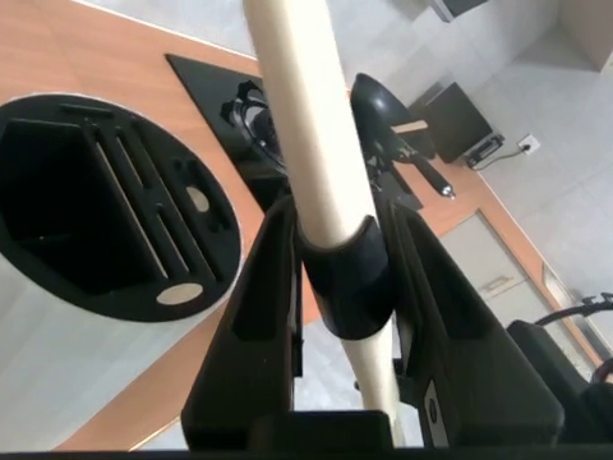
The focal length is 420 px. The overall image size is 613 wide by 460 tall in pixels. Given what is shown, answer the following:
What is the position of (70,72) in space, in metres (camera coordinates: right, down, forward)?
(-0.279, -0.186, 0.493)

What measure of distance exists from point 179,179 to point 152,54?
510 millimetres

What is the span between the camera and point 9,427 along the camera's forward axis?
19.4 cm

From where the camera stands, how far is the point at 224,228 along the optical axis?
229mm

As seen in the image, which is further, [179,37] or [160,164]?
[179,37]

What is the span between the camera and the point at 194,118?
628 millimetres

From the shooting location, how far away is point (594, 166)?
5.333 ft

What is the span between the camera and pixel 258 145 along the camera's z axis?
2.350ft

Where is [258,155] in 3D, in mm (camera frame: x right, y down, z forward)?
(-81, -126, 703)

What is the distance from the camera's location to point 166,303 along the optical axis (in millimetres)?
176

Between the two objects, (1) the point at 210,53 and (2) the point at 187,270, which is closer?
(2) the point at 187,270

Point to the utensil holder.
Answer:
[9,345]

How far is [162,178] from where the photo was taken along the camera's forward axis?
0.217 metres

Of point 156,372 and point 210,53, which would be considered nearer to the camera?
point 156,372

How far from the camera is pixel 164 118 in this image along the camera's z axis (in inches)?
22.62

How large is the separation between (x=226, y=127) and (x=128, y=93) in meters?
0.166

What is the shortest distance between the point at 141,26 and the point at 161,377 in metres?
0.557

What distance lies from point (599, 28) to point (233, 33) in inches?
47.08
